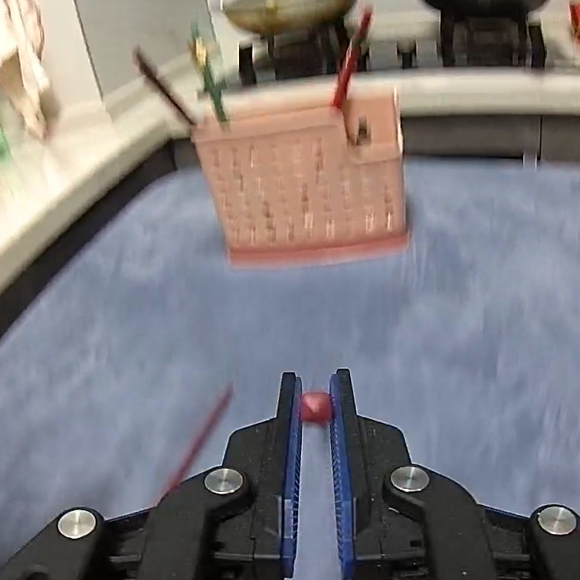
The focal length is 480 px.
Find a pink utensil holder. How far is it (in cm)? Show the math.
Position in the image: (307, 183)
Opposite edges: (212, 194), (402, 170)
Apparent span = sqrt((402 - 212)**2 + (194 - 170)**2) = 192 px
True span ~ 18.0 cm
Depth = focal length * true span / apparent span = 480 * 18.0 / 192 = 45.0 cm
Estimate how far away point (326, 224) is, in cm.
44.9
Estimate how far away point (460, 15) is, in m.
0.83
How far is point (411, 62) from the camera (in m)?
0.84
